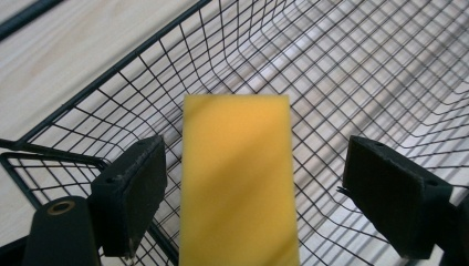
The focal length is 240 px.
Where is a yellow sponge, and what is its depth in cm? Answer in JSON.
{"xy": [238, 217], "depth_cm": 14.0}
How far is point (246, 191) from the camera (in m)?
0.144
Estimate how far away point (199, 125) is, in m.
0.152
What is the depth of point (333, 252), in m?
0.170
